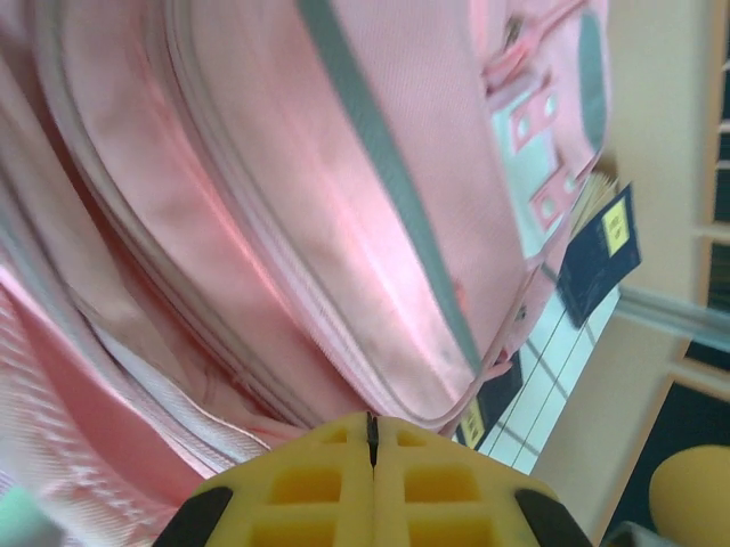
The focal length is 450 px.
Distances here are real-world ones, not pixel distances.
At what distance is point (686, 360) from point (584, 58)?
0.64 meters

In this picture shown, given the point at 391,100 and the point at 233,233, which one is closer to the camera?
the point at 233,233

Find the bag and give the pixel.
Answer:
(343, 205)

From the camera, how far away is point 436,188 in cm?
21.2

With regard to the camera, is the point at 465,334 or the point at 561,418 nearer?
the point at 465,334

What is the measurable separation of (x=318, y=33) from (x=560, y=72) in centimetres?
20.5

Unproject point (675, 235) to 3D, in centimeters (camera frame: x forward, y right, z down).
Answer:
(59.0, 41.3, -5.4)

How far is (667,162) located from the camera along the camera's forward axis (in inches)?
19.21

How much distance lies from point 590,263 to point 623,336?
0.33m

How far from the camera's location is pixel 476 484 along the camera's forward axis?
67 mm

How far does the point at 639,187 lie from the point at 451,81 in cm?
45.2

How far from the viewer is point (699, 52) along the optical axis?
0.37 meters

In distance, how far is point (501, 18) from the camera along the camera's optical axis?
228mm

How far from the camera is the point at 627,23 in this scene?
375 mm

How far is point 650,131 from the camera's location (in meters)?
0.46

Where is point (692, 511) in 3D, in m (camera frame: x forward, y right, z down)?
(0.647, 0.478, 0.340)

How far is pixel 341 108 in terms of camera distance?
0.525ft

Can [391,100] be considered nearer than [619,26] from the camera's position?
Yes
